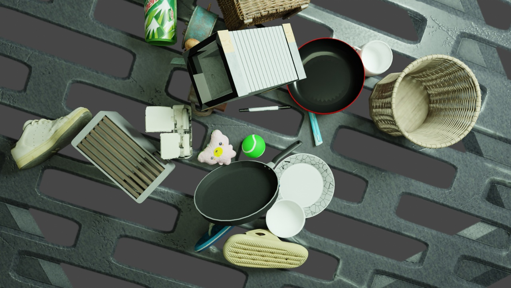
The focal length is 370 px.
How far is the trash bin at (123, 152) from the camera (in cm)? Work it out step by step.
Edges: (88, 123), (158, 186)
True span across the view ≈ 24.9 cm
Span in the image = sqrt((158 - 88)^2 + (186 - 123)^2) = 94 px
Distance from the camera = focal length * true span / span in the image = 370 * 24.9 / 94 = 98.0 cm
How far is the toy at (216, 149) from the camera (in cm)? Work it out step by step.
Edges: (219, 130), (200, 162)
True span across the view ≈ 10.4 cm
Span in the image = sqrt((219 - 200)^2 + (162 - 130)^2) = 37 px
Distance from the camera = focal length * true span / span in the image = 370 * 10.4 / 37 = 104.0 cm
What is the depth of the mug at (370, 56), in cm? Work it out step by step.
Edges: (369, 41), (382, 73)
True span across the view ≈ 9.6 cm
Span in the image = sqrt((382 - 369)^2 + (73 - 41)^2) = 35 px
Distance from the camera = focal length * true span / span in the image = 370 * 9.6 / 35 = 101.5 cm
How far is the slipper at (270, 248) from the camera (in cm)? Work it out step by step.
Edges: (222, 248), (307, 250)
True span across the view ≈ 24.2 cm
Span in the image = sqrt((307 - 222)^2 + (250 - 248)^2) = 85 px
Distance from the camera = focal length * true span / span in the image = 370 * 24.2 / 85 = 105.3 cm
